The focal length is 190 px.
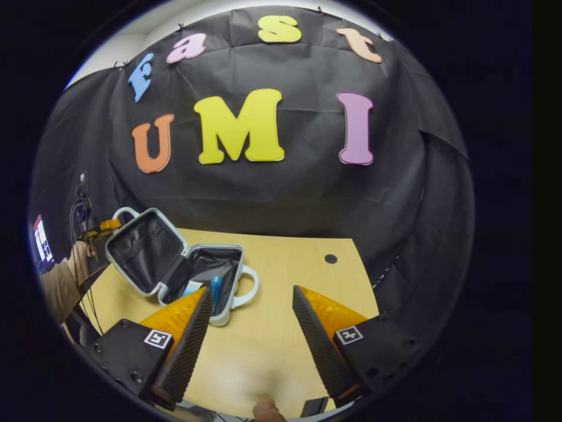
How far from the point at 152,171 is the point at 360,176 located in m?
1.017

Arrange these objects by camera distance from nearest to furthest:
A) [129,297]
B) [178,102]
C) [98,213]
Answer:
1. [129,297]
2. [178,102]
3. [98,213]

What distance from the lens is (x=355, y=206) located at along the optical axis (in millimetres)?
751

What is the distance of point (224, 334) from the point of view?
37.8cm

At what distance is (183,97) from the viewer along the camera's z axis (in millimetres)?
602

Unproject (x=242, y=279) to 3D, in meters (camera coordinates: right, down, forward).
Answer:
(-0.132, 0.275, 0.594)

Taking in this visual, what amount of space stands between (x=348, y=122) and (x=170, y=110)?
0.796m

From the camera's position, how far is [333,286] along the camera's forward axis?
560 mm

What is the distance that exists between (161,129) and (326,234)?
3.275ft

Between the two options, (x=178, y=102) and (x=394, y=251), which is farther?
(x=394, y=251)

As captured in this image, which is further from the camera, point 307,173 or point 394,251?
point 394,251

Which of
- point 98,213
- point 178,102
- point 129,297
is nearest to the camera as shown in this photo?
point 129,297

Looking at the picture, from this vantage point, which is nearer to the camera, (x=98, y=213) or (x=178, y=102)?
(x=178, y=102)

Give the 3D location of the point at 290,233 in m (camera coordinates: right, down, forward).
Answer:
(0.046, 0.118, 0.839)

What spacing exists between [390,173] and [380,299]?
2.996ft

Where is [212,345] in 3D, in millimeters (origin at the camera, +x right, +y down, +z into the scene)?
(-168, 416, 340)

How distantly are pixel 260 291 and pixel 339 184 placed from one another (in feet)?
1.783

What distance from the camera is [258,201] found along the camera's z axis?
772 millimetres

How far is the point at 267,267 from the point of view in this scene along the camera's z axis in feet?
2.133

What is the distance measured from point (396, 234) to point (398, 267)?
0.298m

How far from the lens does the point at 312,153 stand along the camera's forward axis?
655 mm

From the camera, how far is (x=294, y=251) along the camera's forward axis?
2.448 feet

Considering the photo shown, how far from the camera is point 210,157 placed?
2.346 feet
